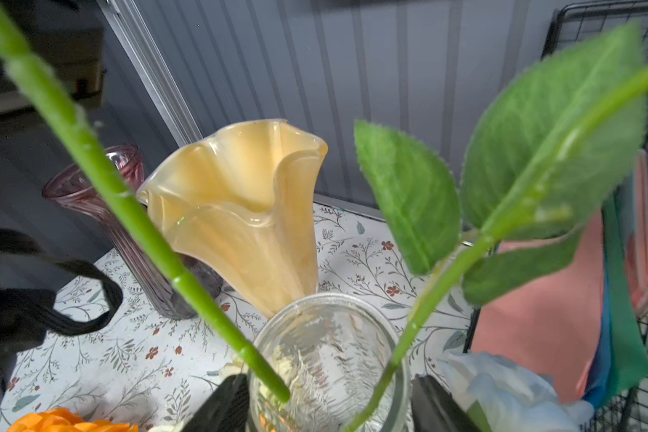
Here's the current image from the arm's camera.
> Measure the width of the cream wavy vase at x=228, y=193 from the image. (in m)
0.139
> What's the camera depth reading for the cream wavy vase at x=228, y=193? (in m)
0.272
